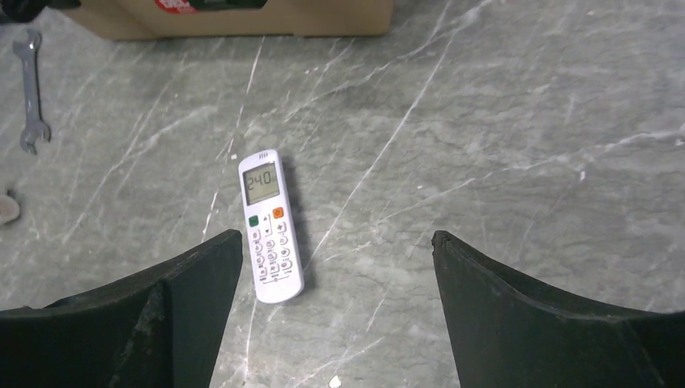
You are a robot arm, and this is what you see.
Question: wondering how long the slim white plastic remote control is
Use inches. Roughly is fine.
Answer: around 6 in

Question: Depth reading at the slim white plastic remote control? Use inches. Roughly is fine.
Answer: around 12 in

